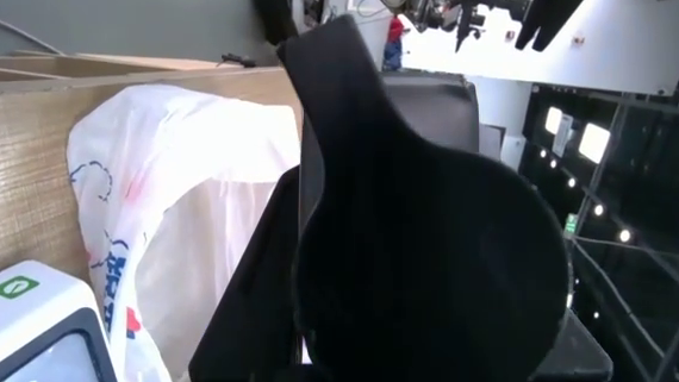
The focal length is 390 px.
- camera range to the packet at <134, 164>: 264mm
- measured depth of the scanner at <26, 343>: 192mm
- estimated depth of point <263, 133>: 316mm
